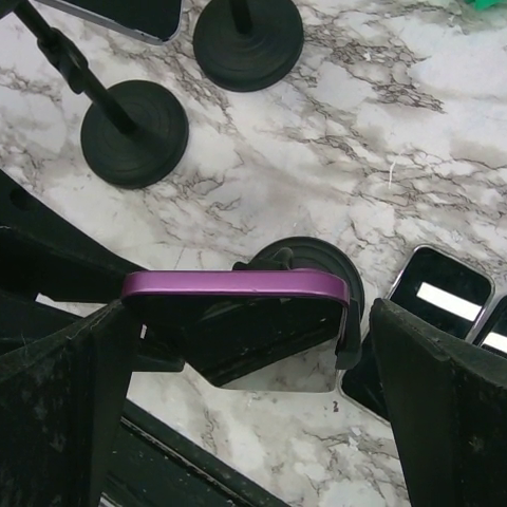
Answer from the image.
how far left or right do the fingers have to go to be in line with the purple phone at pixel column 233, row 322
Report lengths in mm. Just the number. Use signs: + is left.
6
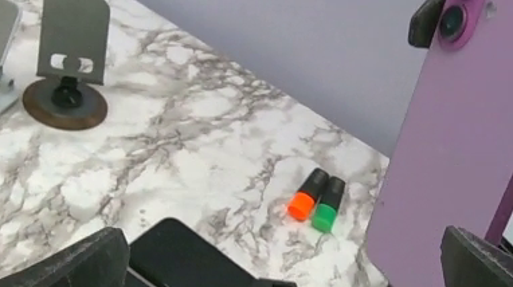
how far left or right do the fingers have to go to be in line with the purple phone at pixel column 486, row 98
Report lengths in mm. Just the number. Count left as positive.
-74
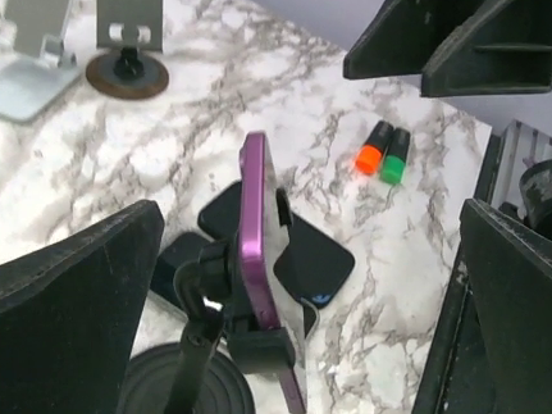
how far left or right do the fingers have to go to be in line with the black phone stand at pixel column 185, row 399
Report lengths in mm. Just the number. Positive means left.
86
